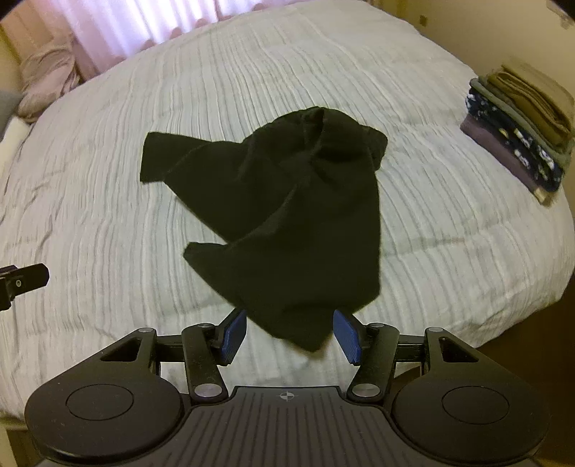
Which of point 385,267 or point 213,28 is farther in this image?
point 213,28

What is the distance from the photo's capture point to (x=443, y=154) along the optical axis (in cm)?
48.7

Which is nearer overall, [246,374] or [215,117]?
[246,374]

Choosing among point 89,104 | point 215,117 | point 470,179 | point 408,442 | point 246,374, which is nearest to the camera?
point 408,442

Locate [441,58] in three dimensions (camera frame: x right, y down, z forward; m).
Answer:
(0.532, -0.674, 0.652)

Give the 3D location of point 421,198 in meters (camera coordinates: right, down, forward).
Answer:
(0.241, -0.094, 0.447)

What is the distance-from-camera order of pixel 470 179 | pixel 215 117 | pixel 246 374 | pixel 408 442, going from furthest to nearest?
1. pixel 215 117
2. pixel 470 179
3. pixel 246 374
4. pixel 408 442

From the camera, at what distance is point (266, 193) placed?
42.9cm

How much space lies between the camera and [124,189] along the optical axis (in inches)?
21.90

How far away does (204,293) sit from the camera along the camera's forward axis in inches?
15.85

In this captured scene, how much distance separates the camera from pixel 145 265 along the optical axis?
44.3 centimetres

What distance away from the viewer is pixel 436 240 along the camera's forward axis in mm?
409

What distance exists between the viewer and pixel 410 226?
42.6cm

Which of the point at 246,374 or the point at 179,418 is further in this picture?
the point at 246,374

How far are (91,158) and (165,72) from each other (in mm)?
436

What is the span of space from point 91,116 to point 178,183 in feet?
2.446

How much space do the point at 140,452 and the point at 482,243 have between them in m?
0.521

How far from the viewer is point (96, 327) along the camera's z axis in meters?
0.404

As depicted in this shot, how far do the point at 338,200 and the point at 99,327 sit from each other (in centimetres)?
48.6

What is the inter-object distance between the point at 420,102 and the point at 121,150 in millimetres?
830

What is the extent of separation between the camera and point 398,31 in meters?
0.749

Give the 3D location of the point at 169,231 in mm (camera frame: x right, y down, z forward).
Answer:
(-226, -35, 468)

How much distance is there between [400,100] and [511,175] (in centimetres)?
33.6
